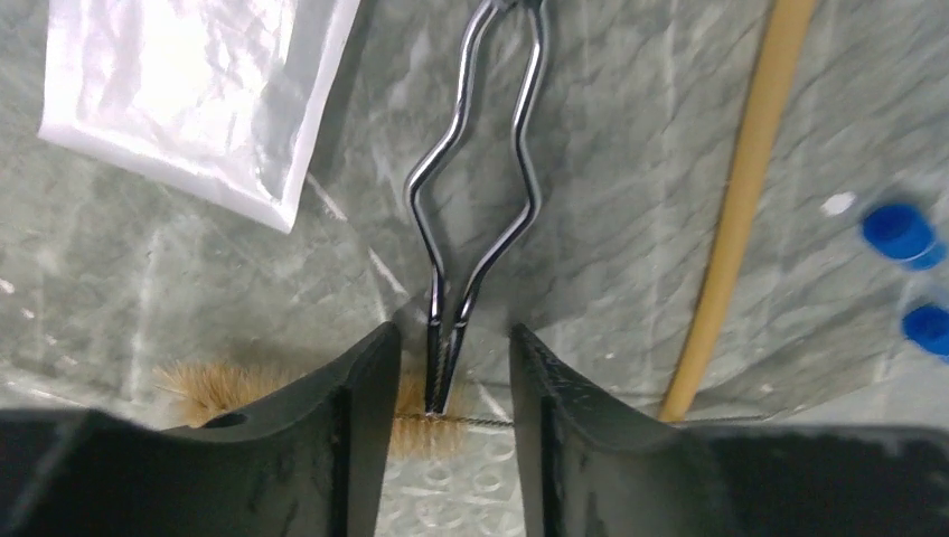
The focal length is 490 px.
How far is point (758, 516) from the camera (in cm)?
3.0
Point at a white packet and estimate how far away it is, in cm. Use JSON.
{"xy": [190, 90], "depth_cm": 10.8}
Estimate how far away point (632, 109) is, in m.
0.115
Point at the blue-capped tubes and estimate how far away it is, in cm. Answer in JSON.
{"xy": [898, 233], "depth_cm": 12.4}
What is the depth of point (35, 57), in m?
0.109
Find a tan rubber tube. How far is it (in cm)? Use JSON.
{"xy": [745, 180], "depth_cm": 12.3}
